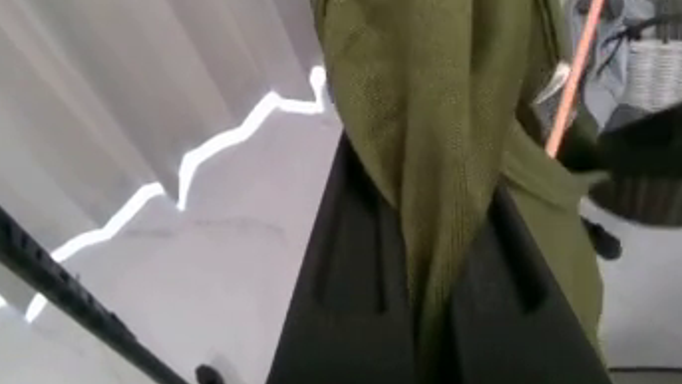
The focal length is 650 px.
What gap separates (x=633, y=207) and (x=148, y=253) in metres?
1.039

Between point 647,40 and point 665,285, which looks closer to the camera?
point 647,40

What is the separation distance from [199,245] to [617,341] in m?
0.883

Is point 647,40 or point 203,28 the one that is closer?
point 647,40

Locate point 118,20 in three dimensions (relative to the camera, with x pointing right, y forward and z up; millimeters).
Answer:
(-455, 1304, 351)

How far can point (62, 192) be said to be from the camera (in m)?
1.452

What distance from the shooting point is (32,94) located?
1279 mm

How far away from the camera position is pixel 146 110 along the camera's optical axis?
4.825 feet

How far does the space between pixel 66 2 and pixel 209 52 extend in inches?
14.02

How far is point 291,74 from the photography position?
161.2cm

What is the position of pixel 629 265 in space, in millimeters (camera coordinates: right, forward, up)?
(540, 1226, -136)

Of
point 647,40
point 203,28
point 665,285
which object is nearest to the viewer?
point 647,40

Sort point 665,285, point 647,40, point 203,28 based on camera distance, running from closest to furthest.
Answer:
point 647,40 < point 665,285 < point 203,28

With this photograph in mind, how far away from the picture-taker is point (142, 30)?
53.09 inches

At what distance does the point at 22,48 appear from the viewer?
1213 millimetres

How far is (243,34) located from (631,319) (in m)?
1.015

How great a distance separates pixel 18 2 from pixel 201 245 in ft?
2.090

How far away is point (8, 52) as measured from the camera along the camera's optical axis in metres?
1.203

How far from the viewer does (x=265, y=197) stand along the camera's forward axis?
1532mm

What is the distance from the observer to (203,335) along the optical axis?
4.461ft

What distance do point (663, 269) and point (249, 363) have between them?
31.44 inches

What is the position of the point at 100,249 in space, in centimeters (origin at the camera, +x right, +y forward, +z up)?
(-56.7, 155.6, -13.4)

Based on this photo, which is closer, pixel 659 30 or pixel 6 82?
pixel 659 30
